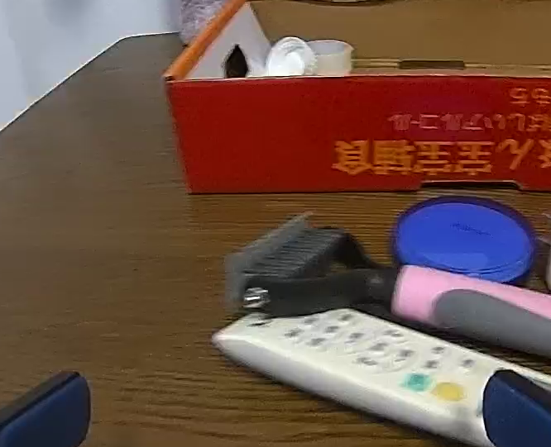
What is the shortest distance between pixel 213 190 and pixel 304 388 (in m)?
0.172

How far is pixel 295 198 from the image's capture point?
13.43 inches

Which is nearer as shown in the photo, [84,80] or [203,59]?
[203,59]

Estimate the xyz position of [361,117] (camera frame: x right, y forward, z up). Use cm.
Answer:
(4.4, 31.4, 5.5)

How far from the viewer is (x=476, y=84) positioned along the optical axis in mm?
294

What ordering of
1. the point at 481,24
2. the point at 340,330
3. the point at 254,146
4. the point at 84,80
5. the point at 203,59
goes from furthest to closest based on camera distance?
1. the point at 84,80
2. the point at 481,24
3. the point at 203,59
4. the point at 254,146
5. the point at 340,330

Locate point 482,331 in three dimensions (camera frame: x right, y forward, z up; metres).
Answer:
(0.077, 0.220, -0.041)

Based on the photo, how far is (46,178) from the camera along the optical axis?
1.298 feet

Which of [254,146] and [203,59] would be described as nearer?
[254,146]

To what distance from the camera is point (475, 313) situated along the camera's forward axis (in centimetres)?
22.0

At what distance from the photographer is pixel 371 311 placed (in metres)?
0.237

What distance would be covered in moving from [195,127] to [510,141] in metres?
0.169

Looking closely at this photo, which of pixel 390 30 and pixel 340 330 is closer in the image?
pixel 340 330

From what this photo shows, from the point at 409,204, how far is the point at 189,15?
0.384m

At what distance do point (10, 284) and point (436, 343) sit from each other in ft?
0.693

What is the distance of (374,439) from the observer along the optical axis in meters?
0.201

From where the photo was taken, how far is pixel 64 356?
249 mm

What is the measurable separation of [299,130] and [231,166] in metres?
0.045

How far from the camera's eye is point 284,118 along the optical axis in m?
0.320

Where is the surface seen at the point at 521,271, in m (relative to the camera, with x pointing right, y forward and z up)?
(0.107, 0.254, -0.021)

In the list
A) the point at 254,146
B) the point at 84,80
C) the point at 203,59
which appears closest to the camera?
the point at 254,146

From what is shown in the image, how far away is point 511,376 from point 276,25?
0.441 m

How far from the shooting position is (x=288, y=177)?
341mm
